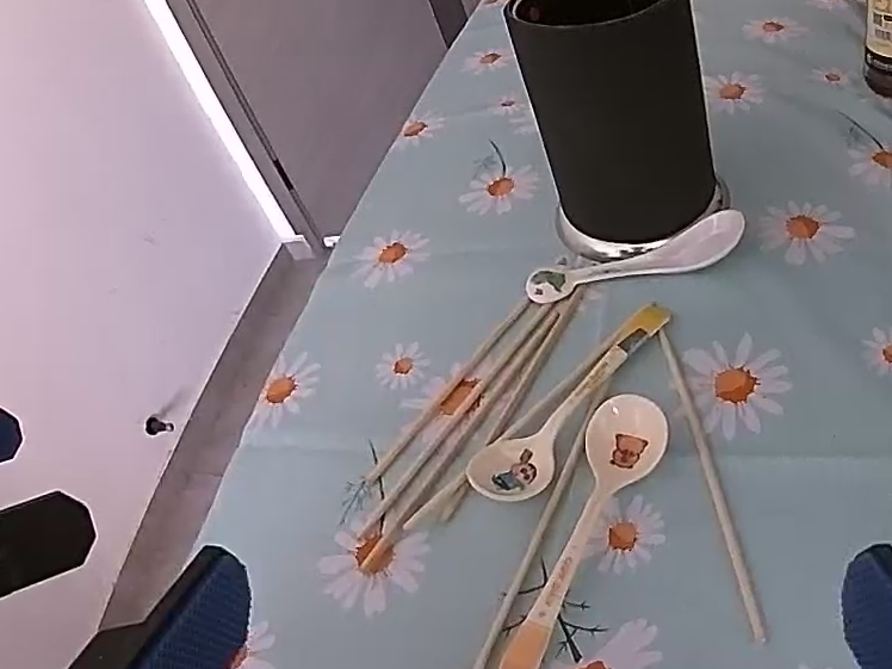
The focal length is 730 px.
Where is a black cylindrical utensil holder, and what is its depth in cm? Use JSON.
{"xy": [604, 37], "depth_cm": 35.5}
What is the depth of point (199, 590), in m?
0.094
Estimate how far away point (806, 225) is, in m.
0.445
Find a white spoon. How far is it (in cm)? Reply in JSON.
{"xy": [710, 242], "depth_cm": 43.6}
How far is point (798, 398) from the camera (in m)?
0.365
